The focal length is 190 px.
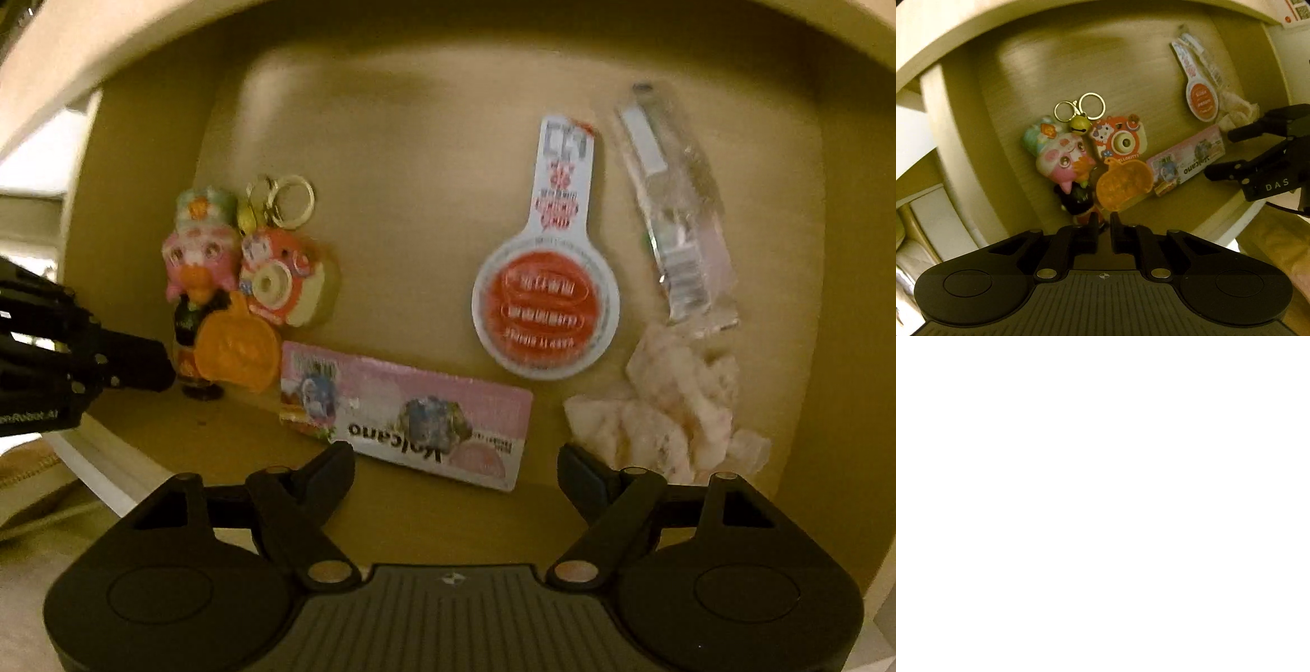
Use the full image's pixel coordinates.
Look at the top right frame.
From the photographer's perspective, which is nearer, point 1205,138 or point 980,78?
point 980,78

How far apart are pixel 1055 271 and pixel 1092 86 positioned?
7.44 inches

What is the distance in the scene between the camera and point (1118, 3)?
7.49 inches

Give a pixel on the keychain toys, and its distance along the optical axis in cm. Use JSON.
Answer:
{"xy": [1077, 144], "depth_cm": 17.6}

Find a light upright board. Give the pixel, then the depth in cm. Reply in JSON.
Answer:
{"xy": [947, 144], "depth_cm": 8.3}

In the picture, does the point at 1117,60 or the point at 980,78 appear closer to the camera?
the point at 980,78

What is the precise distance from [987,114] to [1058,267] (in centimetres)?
16.9

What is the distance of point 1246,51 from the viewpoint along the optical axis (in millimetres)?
216

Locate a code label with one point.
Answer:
(1300,9)

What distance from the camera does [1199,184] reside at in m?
0.227

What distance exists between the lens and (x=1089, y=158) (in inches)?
7.31

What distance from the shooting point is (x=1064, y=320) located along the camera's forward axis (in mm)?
39

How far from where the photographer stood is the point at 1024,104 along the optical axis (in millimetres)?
180

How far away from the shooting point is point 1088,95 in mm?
200

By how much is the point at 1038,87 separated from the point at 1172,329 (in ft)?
0.698

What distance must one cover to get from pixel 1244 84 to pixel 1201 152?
180 mm

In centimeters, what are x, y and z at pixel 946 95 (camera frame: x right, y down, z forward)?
(-9.1, -4.3, 7.8)

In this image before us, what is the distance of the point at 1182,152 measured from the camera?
0.234 metres

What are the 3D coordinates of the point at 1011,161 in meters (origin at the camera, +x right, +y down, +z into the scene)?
(-0.097, -0.009, 0.185)

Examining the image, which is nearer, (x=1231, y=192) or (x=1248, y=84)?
(x=1231, y=192)

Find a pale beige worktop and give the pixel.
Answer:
(947,34)
